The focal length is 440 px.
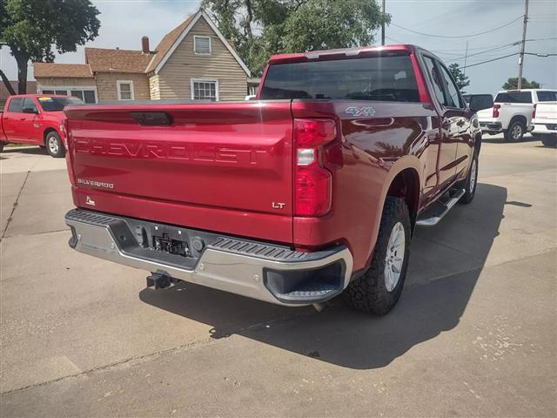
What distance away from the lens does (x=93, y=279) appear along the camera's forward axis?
4.15 metres

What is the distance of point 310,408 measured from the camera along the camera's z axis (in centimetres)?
238

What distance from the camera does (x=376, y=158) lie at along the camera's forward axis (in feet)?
8.96

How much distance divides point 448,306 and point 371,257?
43.8 inches

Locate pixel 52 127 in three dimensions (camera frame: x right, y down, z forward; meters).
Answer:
(-6.79, -2.44, 13.23)

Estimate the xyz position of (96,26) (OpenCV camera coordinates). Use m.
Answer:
(-13.57, -13.57, 32.78)

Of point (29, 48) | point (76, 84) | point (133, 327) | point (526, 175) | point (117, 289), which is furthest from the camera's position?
point (29, 48)

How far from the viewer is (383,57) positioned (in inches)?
166

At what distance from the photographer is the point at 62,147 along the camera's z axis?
13.4 metres

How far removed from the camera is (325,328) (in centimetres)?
321

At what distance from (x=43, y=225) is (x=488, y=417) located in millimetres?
5825

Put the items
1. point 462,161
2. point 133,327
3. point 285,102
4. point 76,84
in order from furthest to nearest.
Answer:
point 76,84 > point 462,161 > point 133,327 > point 285,102

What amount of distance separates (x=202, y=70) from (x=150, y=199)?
22879 millimetres

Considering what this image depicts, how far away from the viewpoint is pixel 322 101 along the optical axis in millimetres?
2279

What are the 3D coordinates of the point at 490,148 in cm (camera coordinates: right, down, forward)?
(762, -217, 1584)

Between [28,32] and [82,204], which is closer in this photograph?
[82,204]

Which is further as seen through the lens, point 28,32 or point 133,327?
point 28,32

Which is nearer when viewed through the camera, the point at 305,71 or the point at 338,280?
the point at 338,280

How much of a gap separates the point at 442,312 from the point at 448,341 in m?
0.46

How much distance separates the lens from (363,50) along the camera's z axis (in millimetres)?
4246

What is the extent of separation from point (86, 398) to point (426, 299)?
2.64 meters

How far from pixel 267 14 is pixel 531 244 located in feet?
90.9

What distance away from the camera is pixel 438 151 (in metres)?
4.18
